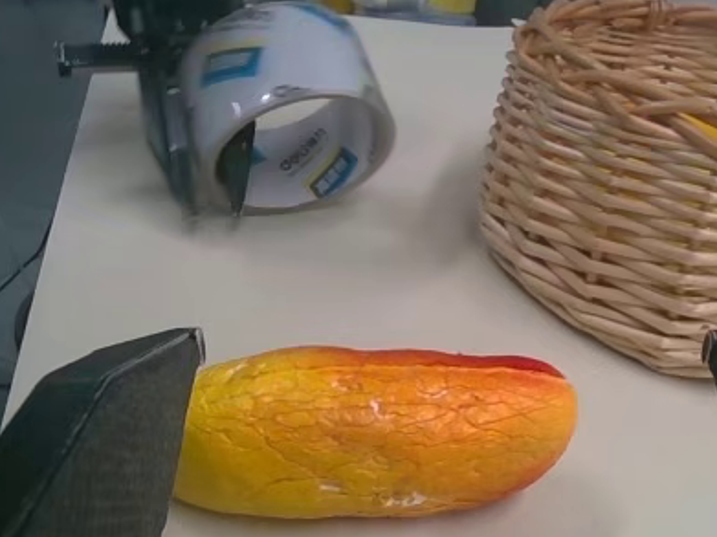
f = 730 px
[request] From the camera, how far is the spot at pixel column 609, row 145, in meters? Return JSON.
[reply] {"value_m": 0.253}
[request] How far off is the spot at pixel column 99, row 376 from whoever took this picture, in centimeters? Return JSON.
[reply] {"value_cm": 7.5}
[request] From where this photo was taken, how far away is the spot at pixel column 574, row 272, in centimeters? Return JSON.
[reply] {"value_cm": 28.2}
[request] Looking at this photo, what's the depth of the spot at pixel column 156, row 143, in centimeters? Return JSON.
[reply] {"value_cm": 33.2}
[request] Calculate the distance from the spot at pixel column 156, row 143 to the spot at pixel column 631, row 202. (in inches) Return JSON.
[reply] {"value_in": 8.1}
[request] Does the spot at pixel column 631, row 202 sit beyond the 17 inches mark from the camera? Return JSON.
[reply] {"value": false}
